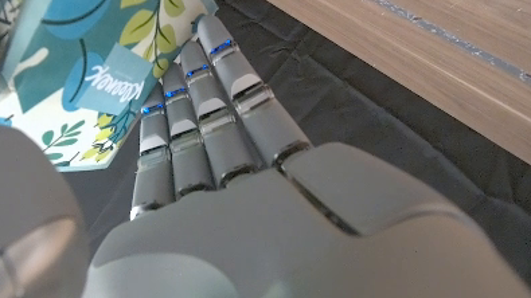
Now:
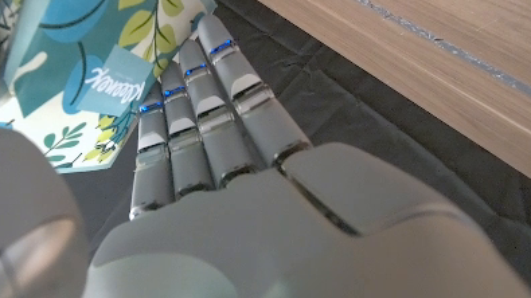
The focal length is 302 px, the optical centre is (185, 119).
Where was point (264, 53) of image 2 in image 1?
[252, 40]
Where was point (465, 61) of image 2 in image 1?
[444, 39]
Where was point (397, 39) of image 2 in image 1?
[378, 20]
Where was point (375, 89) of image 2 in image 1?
[363, 72]
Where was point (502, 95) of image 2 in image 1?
[482, 73]
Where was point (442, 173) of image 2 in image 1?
[430, 154]
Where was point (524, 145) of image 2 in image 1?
[508, 123]
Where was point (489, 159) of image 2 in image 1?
[476, 138]
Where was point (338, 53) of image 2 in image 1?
[325, 37]
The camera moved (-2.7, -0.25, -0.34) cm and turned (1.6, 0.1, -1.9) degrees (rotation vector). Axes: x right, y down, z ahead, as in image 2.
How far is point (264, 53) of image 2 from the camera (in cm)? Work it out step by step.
Same point in image 1: (252, 40)
Lens distortion: small, but non-square pixels can throw off triangulation
Depth by eye ≈ 71.3 cm
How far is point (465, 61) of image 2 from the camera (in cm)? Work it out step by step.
Same point in image 1: (444, 39)
Lens distortion: small, but non-square pixels can throw off triangulation
Depth by eye ≈ 34.0 cm
